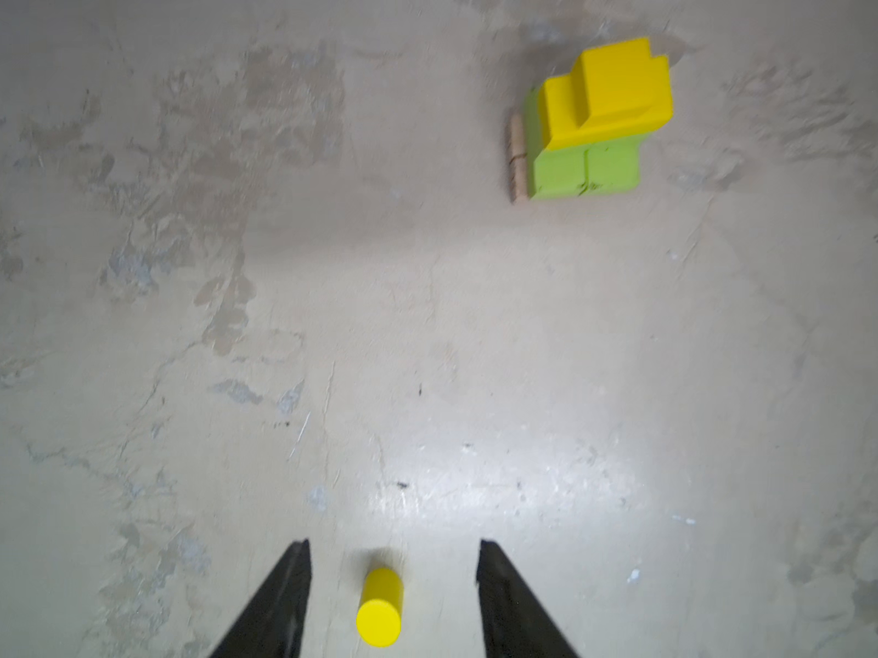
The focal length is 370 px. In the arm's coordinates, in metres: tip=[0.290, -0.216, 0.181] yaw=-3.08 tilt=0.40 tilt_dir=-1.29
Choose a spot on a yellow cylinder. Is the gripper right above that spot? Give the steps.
Yellow cylinder: pixel (384, 588)
Going straight down, the gripper lands at: (413, 375)
Error right in the picture ≈ -0.018 m
Error up in the picture ≈ -0.133 m
Picture right, in the arm's axes = (cos(yaw), sin(yaw)) = (cos(-3.08), sin(-3.08)) = (-0.998, -0.062)
Picture up, in the arm's axes = (-sin(yaw), cos(yaw)) = (0.062, -0.998)
Move = error right × picture right + error up × picture up = -0.018 × (-0.998, -0.062) + (-0.133) × (0.062, -0.998) = (0.010, 0.134) m
Goal = tip + move = (0.290, -0.216) + (0.010, 0.134) = (0.300, -0.082) m
Length of the move = √(0.010² + 0.134²) = 0.134 m
Lined up (within 0.02 m)? 0.134 ≥ 0.02, so no
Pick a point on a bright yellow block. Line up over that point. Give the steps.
Bright yellow block: pixel (611, 101)
Going straight down, the gripper lands at: (413, 375)
Error right in the picture ≈ 0.100 m
Error up in the picture ≈ 0.142 m
Picture right, in the arm's axes = (cos(yaw), sin(yaw)) = (cos(-3.08), sin(-3.08)) = (-0.998, -0.062)
Picture up, in the arm's axes = (-sin(yaw), cos(yaw)) = (0.062, -0.998)
Move = error right × picture right + error up × picture up = 0.100 × (-0.998, -0.062) + 0.142 × (0.062, -0.998) = (-0.091, -0.148) m
Goal = tip + move = (0.290, -0.216) + (-0.091, -0.148) = (0.199, -0.364) m
Length of the move = √((-0.091)² + (-0.148)²) = 0.174 m
Lined up before moving (within 0.02 m)? 0.174 ≥ 0.02, so no
